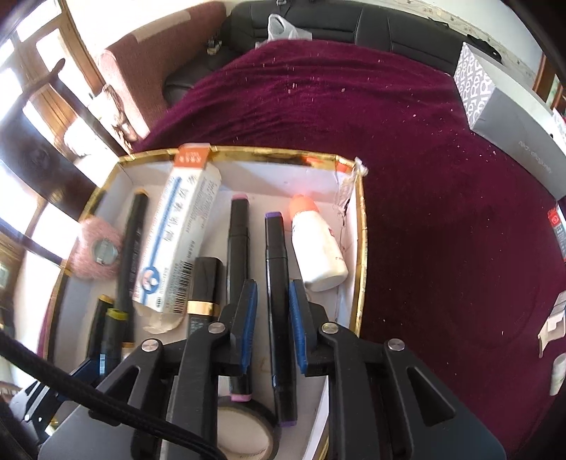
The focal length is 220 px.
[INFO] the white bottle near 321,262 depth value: 0.120 meters.
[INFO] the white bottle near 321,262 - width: 0.026 meters.
